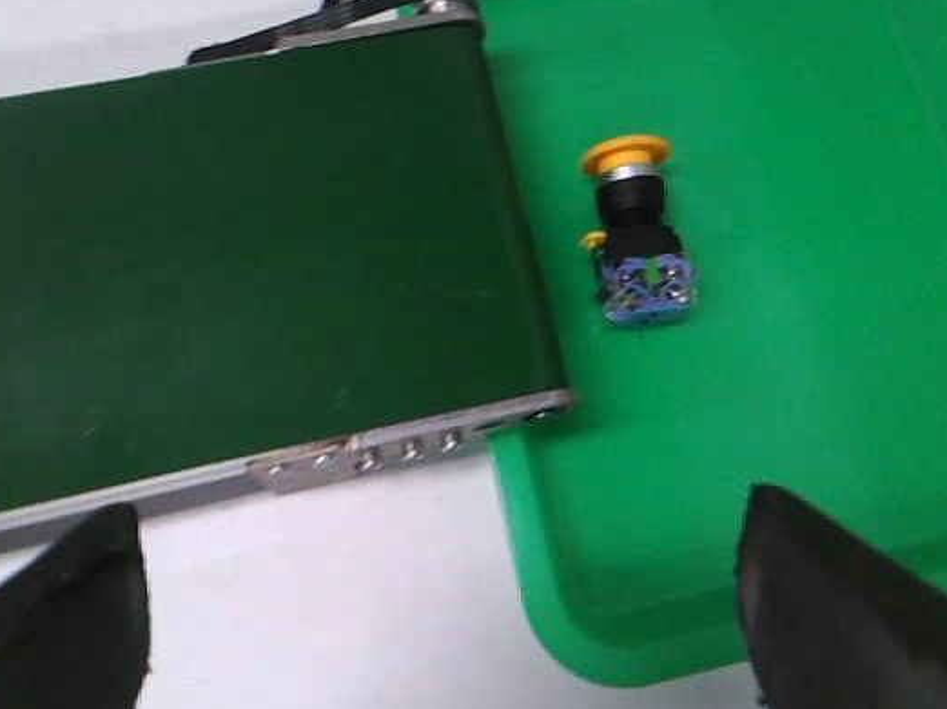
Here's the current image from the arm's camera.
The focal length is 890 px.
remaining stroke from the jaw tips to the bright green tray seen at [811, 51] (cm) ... 35.0
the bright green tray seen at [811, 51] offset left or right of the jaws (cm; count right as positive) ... 17.3
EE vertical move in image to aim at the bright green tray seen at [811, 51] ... up
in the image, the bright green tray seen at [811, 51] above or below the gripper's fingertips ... above
